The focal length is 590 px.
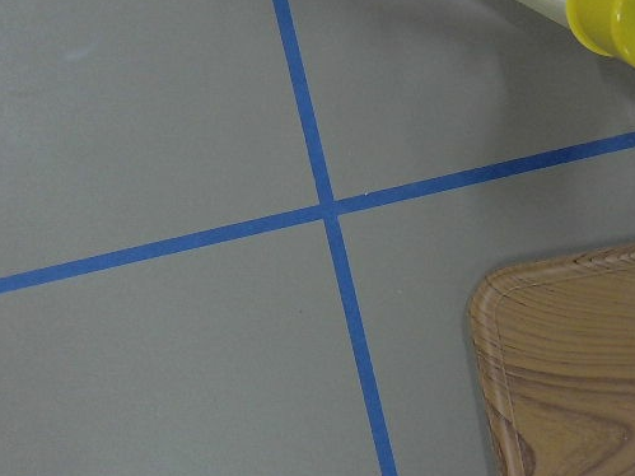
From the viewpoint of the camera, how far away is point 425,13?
39.2cm

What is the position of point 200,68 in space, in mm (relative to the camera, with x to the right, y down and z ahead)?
(-79, -114, 399)

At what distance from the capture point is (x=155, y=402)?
397mm

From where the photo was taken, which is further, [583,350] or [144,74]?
[144,74]

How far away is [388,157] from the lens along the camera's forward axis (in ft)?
1.285

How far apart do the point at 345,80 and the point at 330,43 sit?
0.027 meters

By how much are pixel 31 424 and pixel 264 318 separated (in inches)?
6.68

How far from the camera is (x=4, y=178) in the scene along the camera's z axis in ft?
1.329

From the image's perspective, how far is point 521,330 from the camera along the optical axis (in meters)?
0.371

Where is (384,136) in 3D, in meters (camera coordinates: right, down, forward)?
(0.045, -0.068, 0.392)

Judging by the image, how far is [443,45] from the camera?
1.282ft

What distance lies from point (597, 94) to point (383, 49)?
146 mm

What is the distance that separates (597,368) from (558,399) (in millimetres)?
32

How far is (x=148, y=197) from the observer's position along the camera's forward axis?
40.0cm

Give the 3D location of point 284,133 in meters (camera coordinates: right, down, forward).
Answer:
(-0.022, -0.070, 0.395)

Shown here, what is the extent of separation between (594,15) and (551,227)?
0.441 ft

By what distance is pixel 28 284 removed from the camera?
1.322 feet

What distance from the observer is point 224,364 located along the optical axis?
0.395m

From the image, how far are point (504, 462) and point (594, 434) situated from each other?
5.9cm

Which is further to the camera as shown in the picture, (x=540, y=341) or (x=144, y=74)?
(x=144, y=74)
